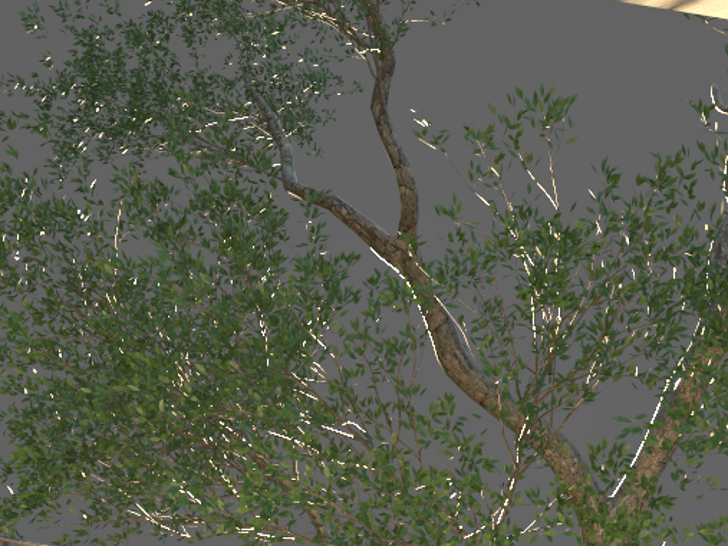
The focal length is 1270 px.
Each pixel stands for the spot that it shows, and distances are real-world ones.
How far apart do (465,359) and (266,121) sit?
121 inches

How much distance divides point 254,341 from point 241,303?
0.50 metres

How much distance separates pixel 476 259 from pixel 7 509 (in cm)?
520

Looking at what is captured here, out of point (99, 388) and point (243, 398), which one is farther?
point (99, 388)

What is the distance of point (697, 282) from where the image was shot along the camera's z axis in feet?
22.9

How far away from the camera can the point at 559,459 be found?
11.4 meters

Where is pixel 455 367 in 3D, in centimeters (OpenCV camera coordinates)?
(83, 85, 1144)

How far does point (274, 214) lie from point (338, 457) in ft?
9.01

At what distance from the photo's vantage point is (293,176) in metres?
12.0

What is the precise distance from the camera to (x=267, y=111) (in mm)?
12570

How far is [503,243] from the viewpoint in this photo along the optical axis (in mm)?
6708

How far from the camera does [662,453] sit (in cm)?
1140

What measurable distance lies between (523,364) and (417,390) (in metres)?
1.11

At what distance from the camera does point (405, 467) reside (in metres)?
6.40

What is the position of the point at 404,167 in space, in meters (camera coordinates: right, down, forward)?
(0.35, -0.89, 10.89)

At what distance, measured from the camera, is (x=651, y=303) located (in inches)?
271

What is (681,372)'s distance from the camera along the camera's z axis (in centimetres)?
572

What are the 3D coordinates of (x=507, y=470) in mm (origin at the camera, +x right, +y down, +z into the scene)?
(912, 1265, 8045)

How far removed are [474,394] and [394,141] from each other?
2383mm
